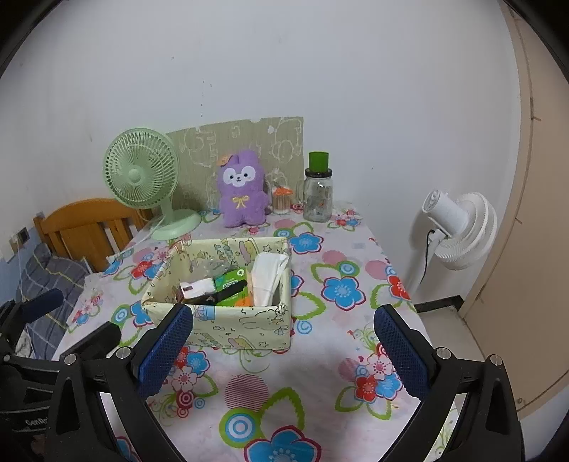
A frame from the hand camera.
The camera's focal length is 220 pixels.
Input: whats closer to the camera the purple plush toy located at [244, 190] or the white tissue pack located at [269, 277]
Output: the white tissue pack
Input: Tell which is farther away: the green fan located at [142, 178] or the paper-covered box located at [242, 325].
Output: the green fan
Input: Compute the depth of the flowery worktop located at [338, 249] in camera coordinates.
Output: 49 centimeters
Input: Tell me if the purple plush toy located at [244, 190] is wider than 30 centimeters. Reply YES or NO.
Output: NO
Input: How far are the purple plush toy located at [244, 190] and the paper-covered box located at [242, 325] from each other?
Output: 41 centimeters
